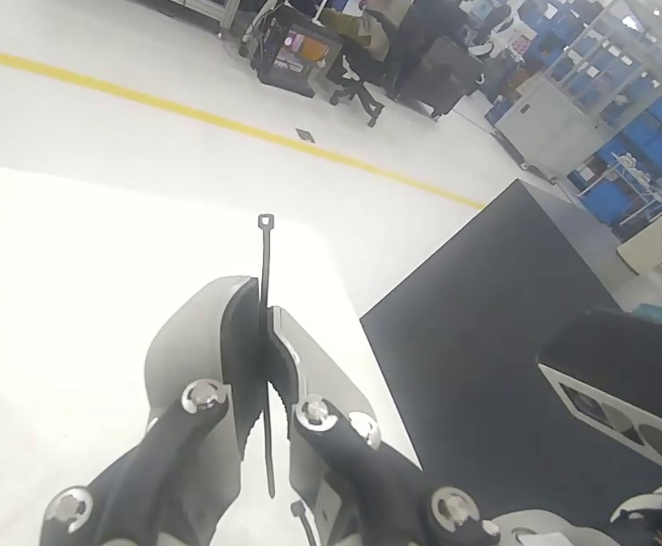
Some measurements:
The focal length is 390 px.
Operator: Estimate how far from the lens pixel x=531, y=40 is. Report lengths in mm.
Robot: Approximately 5497 millimeters.
Operator: Measure how far pixel x=640, y=483 and pixel x=600, y=530 are from each other. Report lengths in mm.
Robot: Approximately 549 millimeters.
Operator: I want to know how far pixel x=81, y=340 is from the camera. Report lengths in mm.
Robot: Approximately 375 millimeters.
Operator: So how far away from us is pixel x=656, y=174 in this picture in mm?
Robot: Approximately 5000 millimeters.
Operator: How far are pixel x=217, y=327 and pixel x=616, y=23 from each other in mm?
Robot: Approximately 6391 millimeters.
Operator: For my depth test, please say which of pixel x=217, y=327 and pixel x=640, y=483 is the farther object.
Robot: Pixel x=640, y=483.
